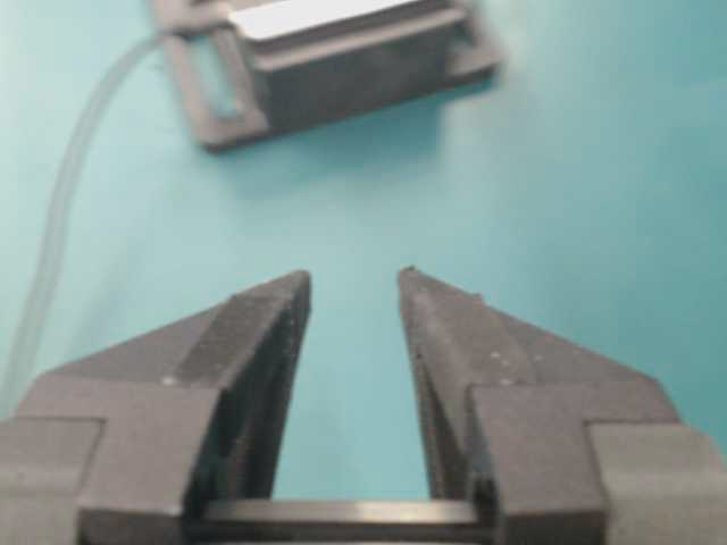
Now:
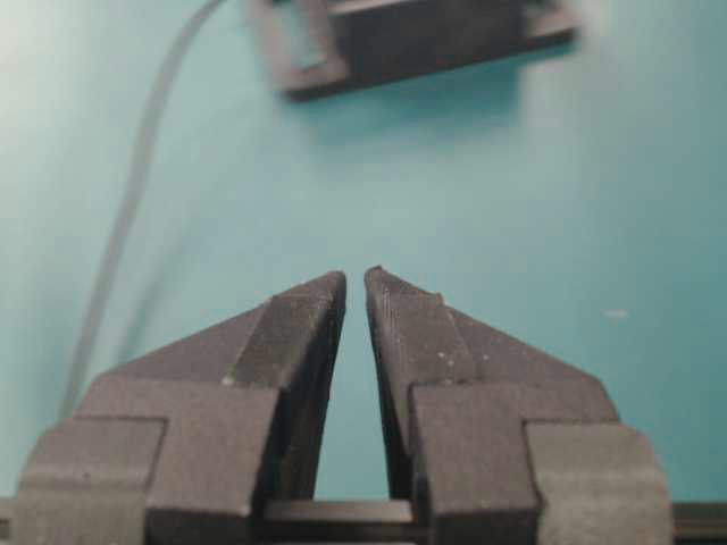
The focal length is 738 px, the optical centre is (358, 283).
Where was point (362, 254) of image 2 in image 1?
[208, 296]
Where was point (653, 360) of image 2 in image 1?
hidden
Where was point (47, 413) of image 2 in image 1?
out of view
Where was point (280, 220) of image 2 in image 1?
[118, 263]
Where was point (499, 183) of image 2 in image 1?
[340, 212]
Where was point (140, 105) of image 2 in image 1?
out of view
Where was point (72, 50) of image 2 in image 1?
out of view
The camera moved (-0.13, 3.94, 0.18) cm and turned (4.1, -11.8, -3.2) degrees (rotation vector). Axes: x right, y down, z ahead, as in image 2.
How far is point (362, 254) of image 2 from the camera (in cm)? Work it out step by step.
Same point in image 1: (208, 296)
Lens distortion: small
Corrected for the turn = (208, 296) rotated by (-4.1, 11.8, 3.2) degrees = (360, 344)
Parallax in y = 344 - 254 = 90 px
Pixels from centre = 344 - 283 = 61 px
Depth = (focal length * move down - pixels from centre * move ahead) / parallax = (738 * 3.94 - 61 * 0.18) / 90 = (2907.72 - 10.98) / 90 = 2896.74 / 90 = 32.2 cm
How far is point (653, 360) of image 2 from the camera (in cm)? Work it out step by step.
Same point in image 1: hidden, so can't triangulate
Estimated depth ~ 29.2 cm
